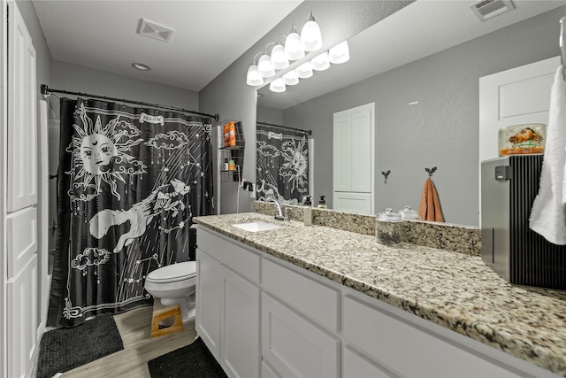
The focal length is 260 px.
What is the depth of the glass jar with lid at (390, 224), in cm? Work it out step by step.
Endpoints: (389, 208), (389, 245)
Actual span: about 16.4 cm
Span in the image = 245 - 208 = 37 px
Depth = focal length * actual span / span in the image = 260 * 16.4 / 37 = 115.2 cm
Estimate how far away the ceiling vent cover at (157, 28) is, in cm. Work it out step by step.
Endpoints: (137, 24), (171, 37)
Actual span: about 28.4 cm
Span in the image = sqrt((171 - 137)^2 + (37 - 24)^2) = 36 px
Depth = focal length * actual span / span in the image = 260 * 28.4 / 36 = 205.1 cm
